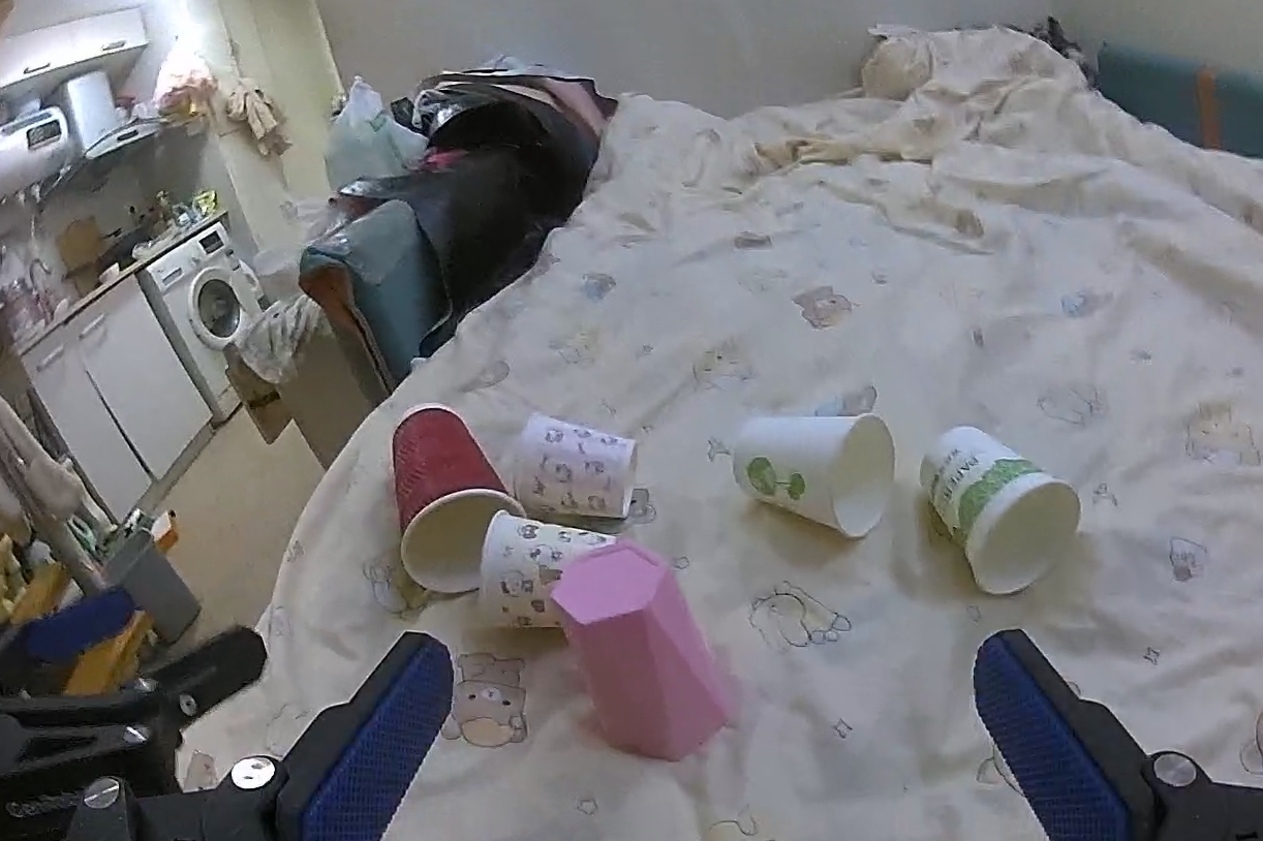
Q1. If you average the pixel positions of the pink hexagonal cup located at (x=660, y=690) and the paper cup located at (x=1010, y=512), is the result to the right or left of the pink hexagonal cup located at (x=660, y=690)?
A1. Right.

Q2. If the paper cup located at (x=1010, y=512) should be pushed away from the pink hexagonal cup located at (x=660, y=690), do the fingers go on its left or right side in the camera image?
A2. Left.

